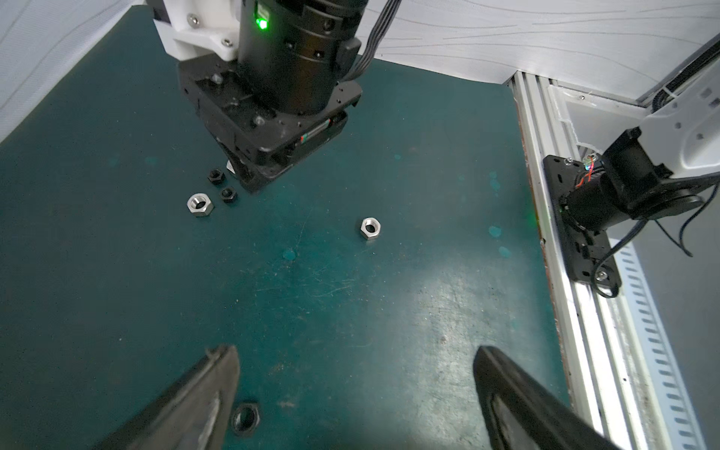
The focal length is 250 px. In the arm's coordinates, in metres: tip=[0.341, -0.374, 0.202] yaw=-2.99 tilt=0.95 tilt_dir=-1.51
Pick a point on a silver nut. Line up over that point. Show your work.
Silver nut: pixel (201, 207)
Spot straight below the gripper: (333, 358)
Error right in the image ≈ -0.165 m
Error up in the image ≈ 0.152 m
Image right, in the arm's axes = (cos(yaw), sin(yaw)) = (cos(-2.99), sin(-2.99)) = (-0.989, -0.151)
Image up, in the arm's axes = (-sin(yaw), cos(yaw)) = (0.151, -0.989)
Move = error right × image right + error up × image up = -0.165 × (-0.989, -0.151) + 0.152 × (0.151, -0.989) = (0.186, -0.125) m
Target = tip + move = (0.341, -0.374) + (0.186, -0.125) = (0.527, -0.499) m
Distance to move = √(0.186² + (-0.125)²) = 0.224 m
Already lined up (within 0.02 m)? 0.224 ≥ 0.02, so no
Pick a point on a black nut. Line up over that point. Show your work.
Black nut: pixel (216, 177)
Spot straight below the gripper: (333, 358)
Error right in the image ≈ -0.157 m
Error up in the image ≈ 0.193 m
Image right, in the arm's axes = (cos(yaw), sin(yaw)) = (cos(-2.99), sin(-2.99)) = (-0.989, -0.151)
Image up, in the arm's axes = (-sin(yaw), cos(yaw)) = (0.151, -0.989)
Move = error right × image right + error up × image up = -0.157 × (-0.989, -0.151) + 0.193 × (0.151, -0.989) = (0.184, -0.167) m
Target = tip + move = (0.341, -0.374) + (0.184, -0.167) = (0.525, -0.541) m
Distance to move = √(0.184² + (-0.167)²) = 0.248 m
Already lined up (within 0.02 m)? 0.248 ≥ 0.02, so no
